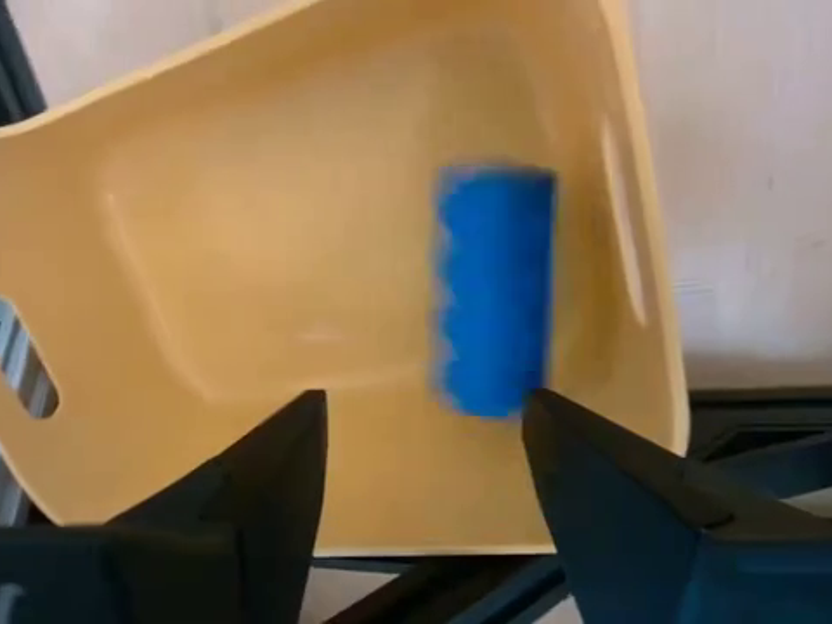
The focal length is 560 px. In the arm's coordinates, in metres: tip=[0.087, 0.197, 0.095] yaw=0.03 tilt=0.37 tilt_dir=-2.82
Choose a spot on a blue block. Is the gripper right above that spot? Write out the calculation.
Blue block: at (496, 290)
Going straight down, the gripper lands at: (479, 299)
Error right in the image ≈ 0.004 m
Error up in the image ≈ 0.004 m
Image right, in the arm's axes = (cos(yaw), sin(yaw)) = (cos(0.03), sin(0.03)) = (1.000, 0.030)
Image up, in the arm's axes = (-sin(yaw), cos(yaw)) = (-0.030, 1.000)
Move = error right × image right + error up × image up = 0.004 × (1.000, 0.030) + 0.004 × (-0.030, 1.000) = (0.004, 0.004) m
Target = tip + move = (0.087, 0.197) + (0.004, 0.004) = (0.091, 0.201) m
Distance to move = √(0.004² + 0.004²) = 0.006 m
Lined up (within 0.02 m)? 0.006 < 0.02, so yes
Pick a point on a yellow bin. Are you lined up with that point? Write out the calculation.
Yellow bin: at (248, 226)
Going straight down, the gripper lands at: (479, 299)
Error right in the image ≈ -0.094 m
Error up in the image ≈ 0.002 m
Image right, in the arm's axes = (cos(yaw), sin(yaw)) = (cos(0.03), sin(0.03)) = (1.000, 0.030)
Image up, in the arm's axes = (-sin(yaw), cos(yaw)) = (-0.030, 1.000)
Move = error right × image right + error up × image up = -0.094 × (1.000, 0.030) + 0.002 × (-0.030, 1.000) = (-0.094, -0.001) m
Target = tip + move = (0.087, 0.197) + (-0.094, -0.001) = (-0.007, 0.196) m
Distance to move = √((-0.094)² + (-0.001)²) = 0.094 m
Lined up (within 0.02 m)? 0.094 ≥ 0.02, so no
